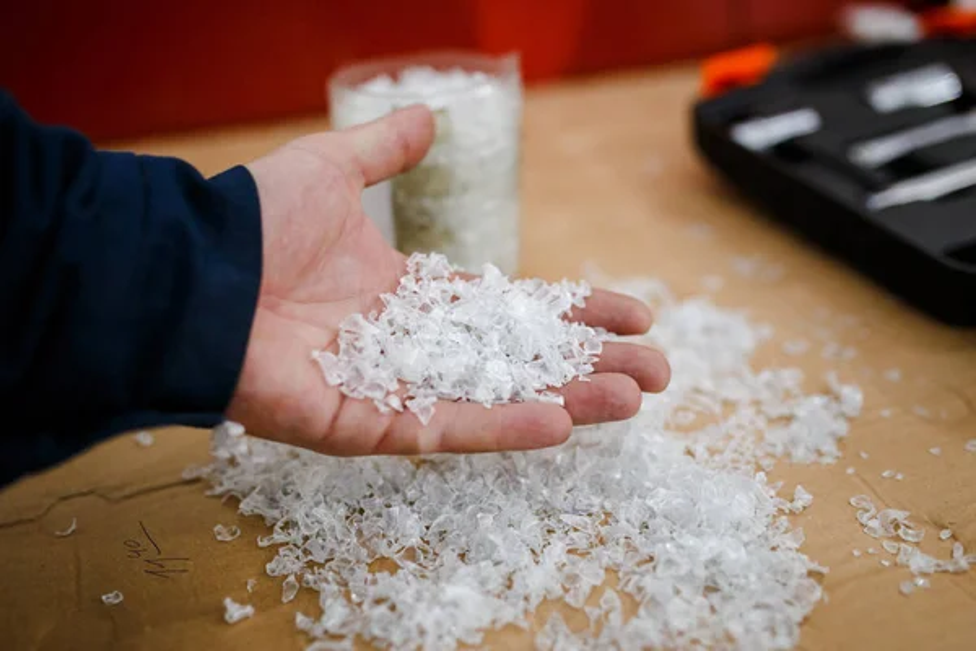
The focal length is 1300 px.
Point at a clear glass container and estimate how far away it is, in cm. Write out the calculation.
Location: (457, 155)
Endpoints: (412, 56), (505, 272)
Apparent size = sqrt((505 - 412)**2 + (272 - 56)**2) = 235 px
Real size ~ 11.5 cm
Distance = focal length * real size / apparent size = 1300 * 11.5 / 235 = 63.6 cm
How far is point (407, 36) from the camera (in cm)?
92.6
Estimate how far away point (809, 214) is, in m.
0.708
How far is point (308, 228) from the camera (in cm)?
54.6
